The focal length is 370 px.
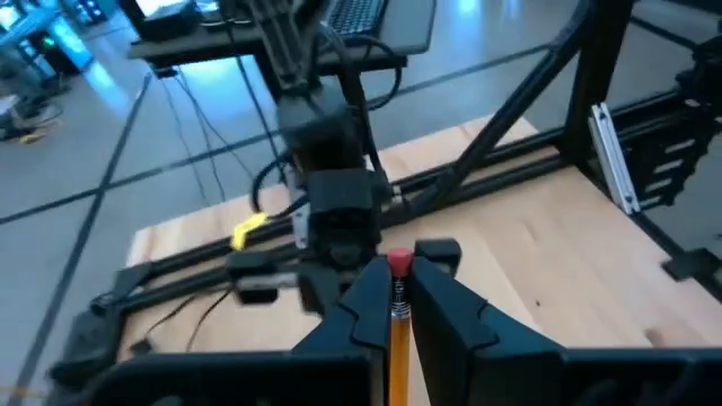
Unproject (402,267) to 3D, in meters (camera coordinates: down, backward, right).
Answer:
(0.017, -0.100, 0.010)

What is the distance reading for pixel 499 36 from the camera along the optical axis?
250.8 centimetres

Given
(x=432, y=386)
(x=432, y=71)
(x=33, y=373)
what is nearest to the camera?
(x=432, y=386)

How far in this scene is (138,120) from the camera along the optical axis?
9.293 ft

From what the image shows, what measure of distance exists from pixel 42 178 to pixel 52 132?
28.57 inches

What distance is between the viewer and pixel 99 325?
1.684 feet

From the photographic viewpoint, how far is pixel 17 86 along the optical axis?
330.6 cm

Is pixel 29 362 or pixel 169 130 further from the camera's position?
pixel 169 130

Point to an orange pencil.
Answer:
(397, 321)

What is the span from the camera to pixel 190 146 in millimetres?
2425

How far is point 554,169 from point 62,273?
228.7 centimetres

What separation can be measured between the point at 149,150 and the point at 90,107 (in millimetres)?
1239

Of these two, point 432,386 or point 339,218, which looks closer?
point 432,386

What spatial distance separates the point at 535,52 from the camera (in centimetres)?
228.7

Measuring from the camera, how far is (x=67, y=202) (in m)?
2.28

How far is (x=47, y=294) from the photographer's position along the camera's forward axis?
1780mm

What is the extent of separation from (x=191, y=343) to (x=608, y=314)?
1.665ft

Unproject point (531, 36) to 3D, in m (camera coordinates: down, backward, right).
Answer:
(-1.143, -2.429, 1.126)
